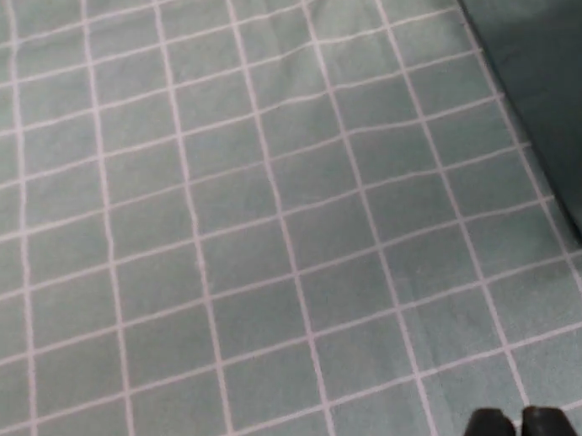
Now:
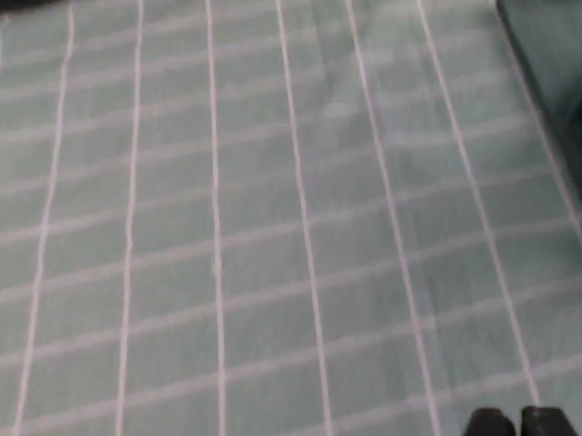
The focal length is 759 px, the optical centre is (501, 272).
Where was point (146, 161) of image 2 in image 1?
[115, 156]
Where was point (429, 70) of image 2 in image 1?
[388, 47]
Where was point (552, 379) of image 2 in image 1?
[529, 352]
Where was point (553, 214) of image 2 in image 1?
[522, 197]
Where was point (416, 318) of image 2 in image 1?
[398, 304]
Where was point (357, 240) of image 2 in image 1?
[334, 228]
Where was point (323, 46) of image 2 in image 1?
[276, 25]
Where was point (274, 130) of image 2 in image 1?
[239, 121]
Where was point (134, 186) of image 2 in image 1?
[107, 184]
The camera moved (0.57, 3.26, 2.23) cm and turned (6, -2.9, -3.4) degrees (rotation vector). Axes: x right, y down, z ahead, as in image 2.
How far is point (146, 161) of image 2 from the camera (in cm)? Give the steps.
Same point in image 1: (115, 156)
Lens distortion: small
Corrected for the turn = (115, 156) rotated by (-6, 2.9, 3.4) degrees = (171, 217)
Parallax in y = 217 - 161 = 56 px
Pixels from centre = 217 - 272 = -55 px
Depth = (focal length · move down - pixels from centre · move ahead) / parallax = (759 · 3.26 - (-55) · 2.23) / 56 = (2474.34 - (-122.65)) / 56 = 2596.99 / 56 = 46.4 cm
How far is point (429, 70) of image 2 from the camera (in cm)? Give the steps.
Same point in image 1: (388, 47)
Lens distortion: small
Corrected for the turn = (388, 47) rotated by (-6, 2.9, 3.4) degrees = (440, 127)
Parallax in y = 127 - 70 = 57 px
Pixels from centre = 127 - 272 = -145 px
Depth = (focal length · move down - pixels from centre · move ahead) / parallax = (759 · 3.26 - (-145) · 2.23) / 57 = (2474.34 - (-323.35)) / 57 = 2797.69 / 57 = 49.1 cm
